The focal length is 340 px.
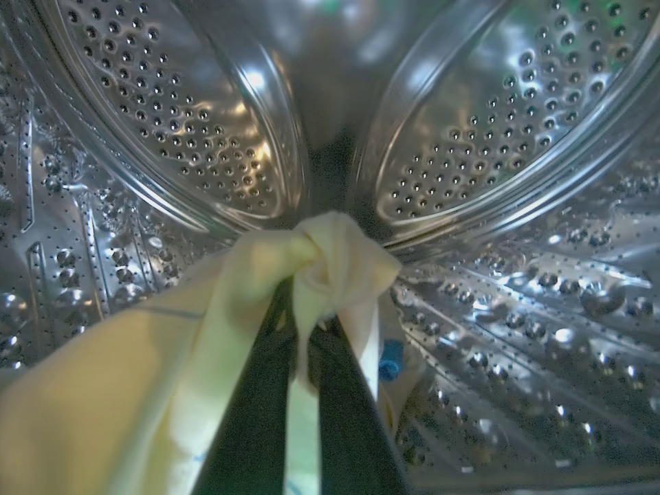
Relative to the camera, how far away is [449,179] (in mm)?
345

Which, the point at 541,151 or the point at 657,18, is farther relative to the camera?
the point at 541,151

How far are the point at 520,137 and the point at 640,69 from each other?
3.63 inches

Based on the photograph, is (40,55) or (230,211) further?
(230,211)

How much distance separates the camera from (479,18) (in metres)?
0.249

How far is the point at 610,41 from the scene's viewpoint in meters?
0.256

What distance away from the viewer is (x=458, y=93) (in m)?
0.287

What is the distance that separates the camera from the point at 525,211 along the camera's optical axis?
1.103ft

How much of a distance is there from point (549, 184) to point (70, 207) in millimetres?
421

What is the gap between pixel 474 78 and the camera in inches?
10.96

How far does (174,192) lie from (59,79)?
0.140m

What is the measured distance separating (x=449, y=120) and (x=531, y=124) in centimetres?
7.0

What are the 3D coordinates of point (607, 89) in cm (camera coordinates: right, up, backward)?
(22.0, 12.6, -27.6)

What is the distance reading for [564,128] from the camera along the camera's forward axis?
30.0cm

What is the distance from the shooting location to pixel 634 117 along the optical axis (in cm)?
27.4

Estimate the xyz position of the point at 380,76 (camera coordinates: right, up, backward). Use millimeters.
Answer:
(41, 139, -276)

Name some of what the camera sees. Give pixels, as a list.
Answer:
- washing machine [170,137]
- clothes [137,384]
